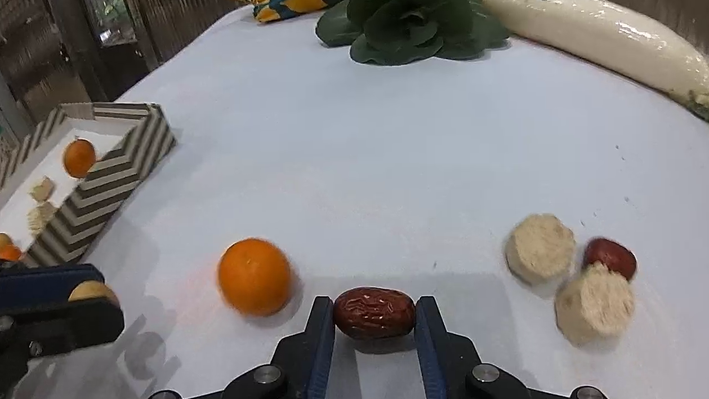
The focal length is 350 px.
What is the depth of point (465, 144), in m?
0.197
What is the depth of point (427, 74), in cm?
25.4
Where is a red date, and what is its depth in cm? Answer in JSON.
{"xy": [374, 314], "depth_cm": 11.7}
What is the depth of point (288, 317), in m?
0.138
